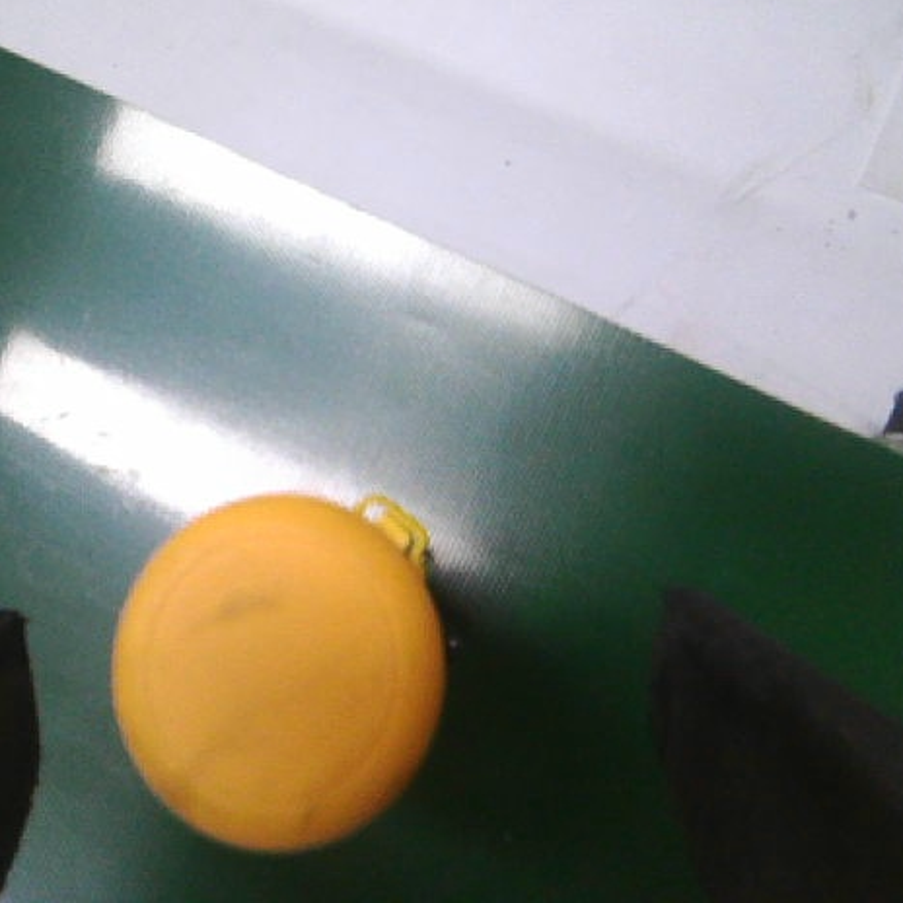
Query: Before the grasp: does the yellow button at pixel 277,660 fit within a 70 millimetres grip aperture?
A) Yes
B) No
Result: A
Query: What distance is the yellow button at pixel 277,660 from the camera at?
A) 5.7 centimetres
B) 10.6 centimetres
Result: B
